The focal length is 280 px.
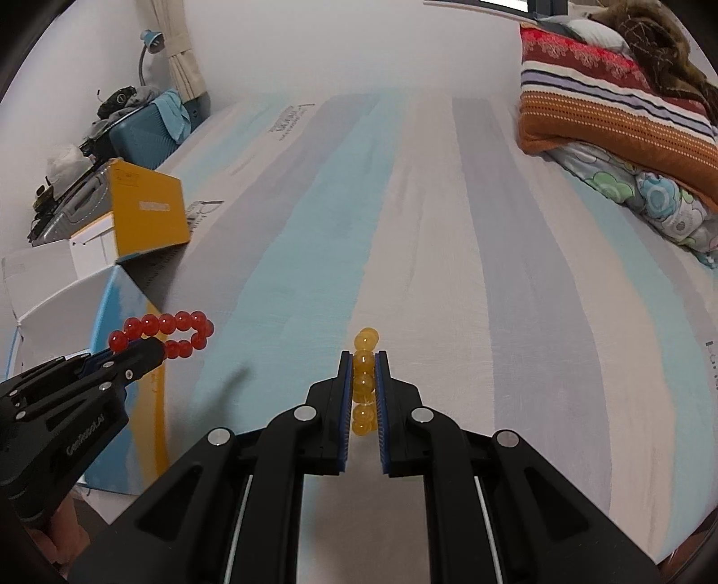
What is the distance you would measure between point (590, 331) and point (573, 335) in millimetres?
33

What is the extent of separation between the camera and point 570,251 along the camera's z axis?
35.6 centimetres

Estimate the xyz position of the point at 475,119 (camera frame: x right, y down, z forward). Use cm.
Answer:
(34.0, -54.0, 69.0)

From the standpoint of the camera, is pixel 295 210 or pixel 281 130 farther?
pixel 281 130

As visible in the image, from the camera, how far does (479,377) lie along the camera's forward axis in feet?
0.809

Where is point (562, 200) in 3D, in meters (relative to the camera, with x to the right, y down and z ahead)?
(0.417, -0.198, 0.458)

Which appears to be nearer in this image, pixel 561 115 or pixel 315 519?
pixel 315 519

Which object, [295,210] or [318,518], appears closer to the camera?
[318,518]

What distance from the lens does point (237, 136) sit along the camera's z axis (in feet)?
2.413

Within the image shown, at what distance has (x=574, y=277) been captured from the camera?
320 millimetres

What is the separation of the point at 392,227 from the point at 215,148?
71.2cm

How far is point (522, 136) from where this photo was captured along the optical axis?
58.0 centimetres

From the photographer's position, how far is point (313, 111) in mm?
777

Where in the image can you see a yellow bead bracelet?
(365, 382)

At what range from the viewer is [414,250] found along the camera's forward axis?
0.366 meters

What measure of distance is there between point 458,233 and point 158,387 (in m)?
0.451

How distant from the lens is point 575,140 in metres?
0.478

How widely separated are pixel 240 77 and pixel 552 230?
1.277m
